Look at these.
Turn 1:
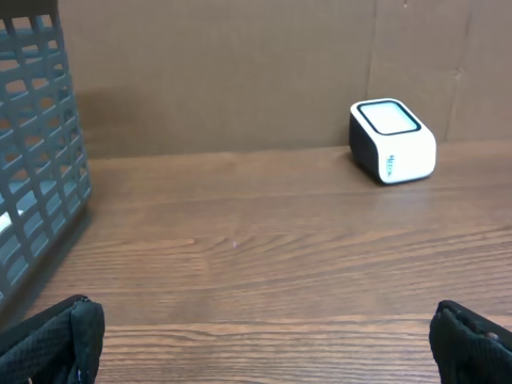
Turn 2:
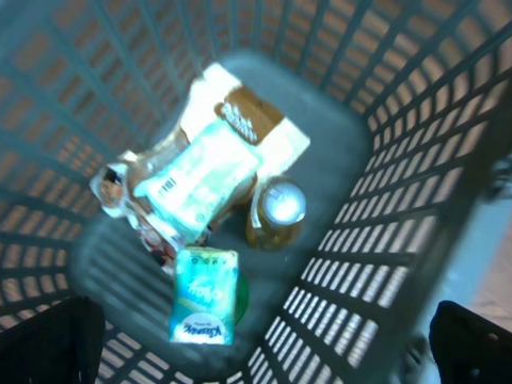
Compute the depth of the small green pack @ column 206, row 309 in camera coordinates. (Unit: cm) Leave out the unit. 27.6
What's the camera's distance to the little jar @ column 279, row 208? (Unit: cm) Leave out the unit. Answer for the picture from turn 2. 24.8
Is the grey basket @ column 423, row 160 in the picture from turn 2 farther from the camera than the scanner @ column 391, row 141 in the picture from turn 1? no
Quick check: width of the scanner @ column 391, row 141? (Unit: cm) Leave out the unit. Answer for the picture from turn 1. 11.8
